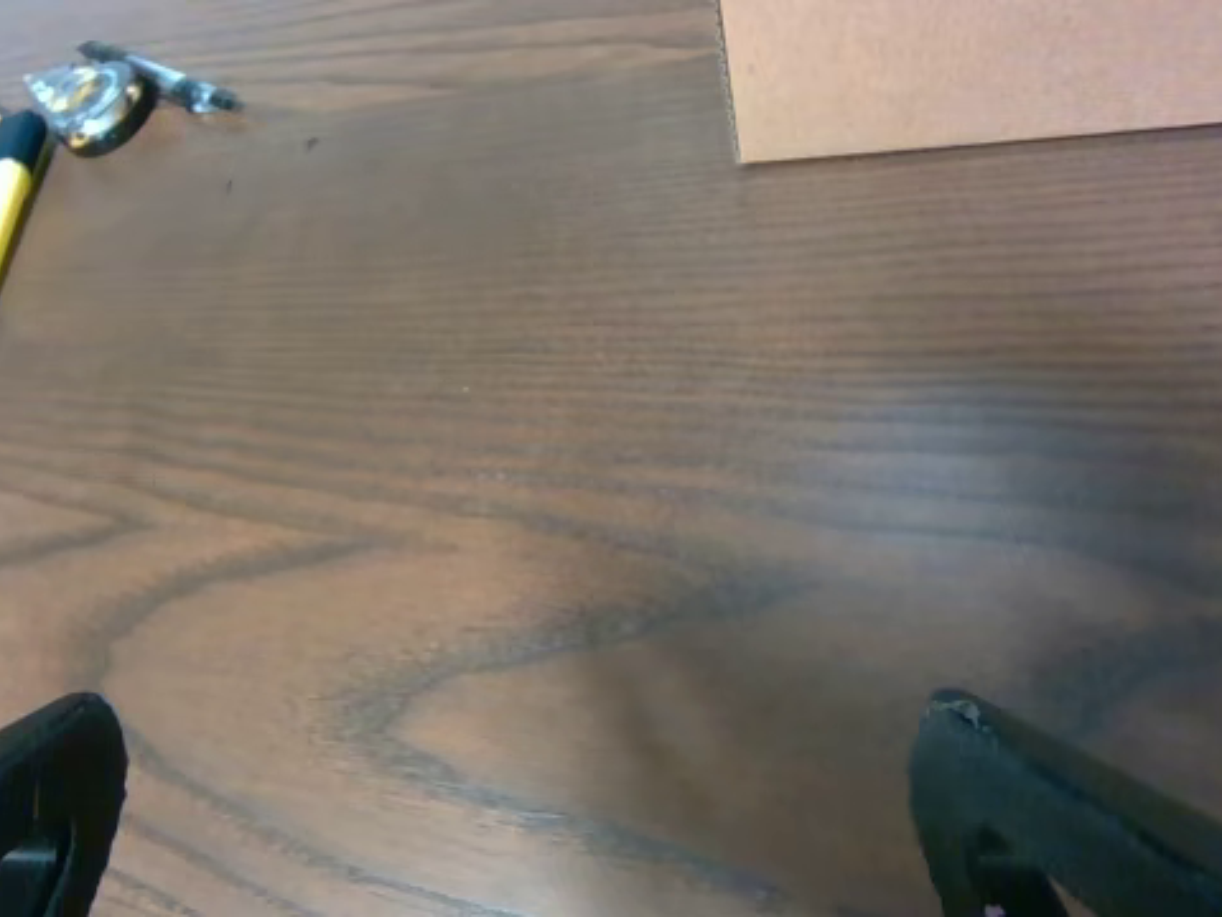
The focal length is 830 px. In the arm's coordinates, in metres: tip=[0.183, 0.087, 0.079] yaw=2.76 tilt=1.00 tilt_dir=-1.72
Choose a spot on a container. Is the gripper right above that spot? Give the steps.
Container: pixel (1022, 77)
Where the gripper would land: (656, 836)
Gap right in the picture ≈ 0.110 m
Gap up in the picture ≈ 0.165 m
Picture right, in the arm's axes = (cos(yaw), sin(yaw)) = (cos(2.76), sin(2.76)) = (-0.928, 0.372)
Picture up, in the arm's axes = (-sin(yaw), cos(yaw)) = (-0.372, -0.928)
Move = gap right × picture right + gap up × picture up = 0.110 × (-0.928, 0.372) + 0.165 × (-0.372, -0.928) = (-0.163, -0.112) m
New position = tip + move = (0.183, 0.087) + (-0.163, -0.112) = (0.020, -0.025) m
Distance to move = √((-0.163)² + (-0.112)²) = 0.198 m
Lined up (within 0.02 m)? 0.198 ≥ 0.02, so no
